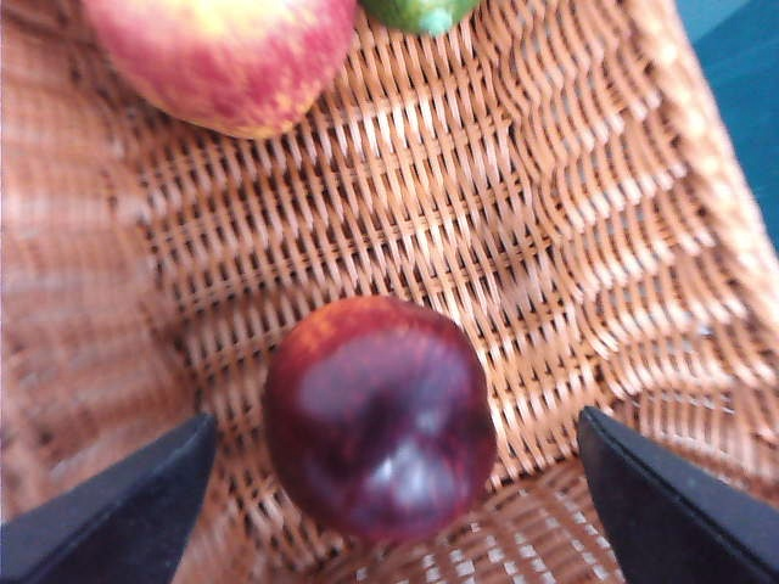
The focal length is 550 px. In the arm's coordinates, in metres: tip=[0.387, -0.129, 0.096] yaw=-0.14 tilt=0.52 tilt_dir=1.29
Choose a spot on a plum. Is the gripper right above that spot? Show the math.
Plum: pixel (380, 417)
Going straight down, the gripper lands at: (402, 424)
Gap right in the picture ≈ -0.004 m
Gap up in the picture ≈ 0.002 m
Picture right, in the arm's axes = (cos(yaw), sin(yaw)) = (cos(-0.14), sin(-0.14)) = (0.990, -0.140)
Picture up, in the arm's axes = (-sin(yaw), cos(yaw)) = (0.140, 0.990)
Move = gap right · picture right + gap up · picture up = -0.004 · (0.990, -0.140) + 0.002 · (0.140, 0.990) = (-0.004, 0.003) m
New position = tip + move = (0.387, -0.129) + (-0.004, 0.003) = (0.383, -0.126) m
Distance to move = √((-0.004)² + 0.003²) = 0.005 m
Lined up (within 0.02 m)? 0.005 < 0.02, so yes
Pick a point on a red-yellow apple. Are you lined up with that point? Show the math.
Red-yellow apple: pixel (225, 55)
Going straight down, the gripper lands at: (402, 424)
Gap right in the picture ≈ -0.042 m
Gap up in the picture ≈ 0.087 m
Picture right, in the arm's axes = (cos(yaw), sin(yaw)) = (cos(-0.14), sin(-0.14)) = (0.990, -0.140)
Picture up, in the arm's axes = (-sin(yaw), cos(yaw)) = (0.140, 0.990)
Move = gap right · picture right + gap up · picture up = -0.042 · (0.990, -0.140) + 0.087 · (0.140, 0.990) = (-0.029, 0.092) m
New position = tip + move = (0.387, -0.129) + (-0.029, 0.092) = (0.358, -0.037) m
Distance to move = √((-0.029)² + 0.092²) = 0.096 m
Lined up (within 0.02 m)? 0.096 ≥ 0.02, so no
